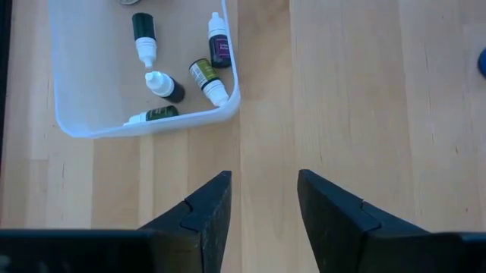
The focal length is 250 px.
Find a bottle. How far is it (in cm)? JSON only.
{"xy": [201, 70], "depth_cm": 20.8}
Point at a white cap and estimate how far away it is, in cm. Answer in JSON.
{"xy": [159, 82], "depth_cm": 19.3}
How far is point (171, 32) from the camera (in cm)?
23.6
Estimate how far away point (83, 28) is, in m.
0.22
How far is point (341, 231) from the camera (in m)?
0.07
